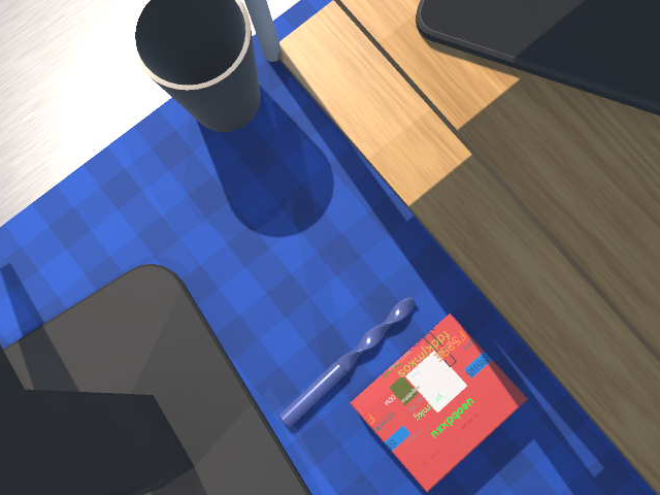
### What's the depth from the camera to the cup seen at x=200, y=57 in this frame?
58 cm.

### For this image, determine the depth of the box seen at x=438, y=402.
52 cm.

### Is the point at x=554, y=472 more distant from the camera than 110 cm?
Nope.

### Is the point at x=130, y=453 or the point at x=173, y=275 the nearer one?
The point at x=130, y=453.

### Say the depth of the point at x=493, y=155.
35 cm.

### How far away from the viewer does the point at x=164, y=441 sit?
51 cm.

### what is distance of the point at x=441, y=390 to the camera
52 cm.

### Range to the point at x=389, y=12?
36 cm.

